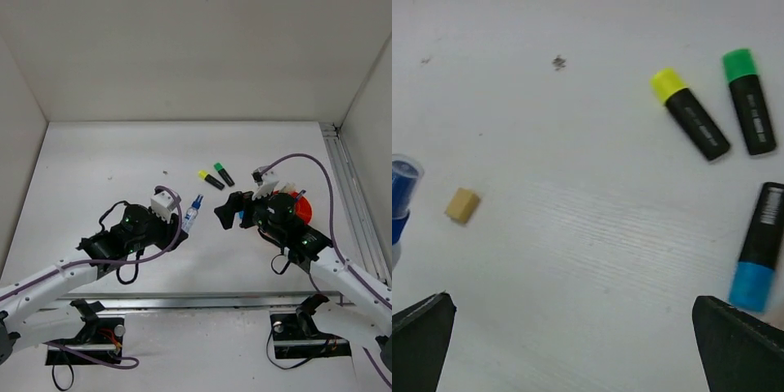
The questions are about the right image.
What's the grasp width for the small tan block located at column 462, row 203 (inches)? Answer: about 1.0 inches
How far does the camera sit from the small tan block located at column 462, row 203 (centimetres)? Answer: about 41.4 centimetres
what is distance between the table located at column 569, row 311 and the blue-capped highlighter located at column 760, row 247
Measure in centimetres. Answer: about 16.1 centimetres
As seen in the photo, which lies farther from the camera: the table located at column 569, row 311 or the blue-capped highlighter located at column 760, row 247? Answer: the table
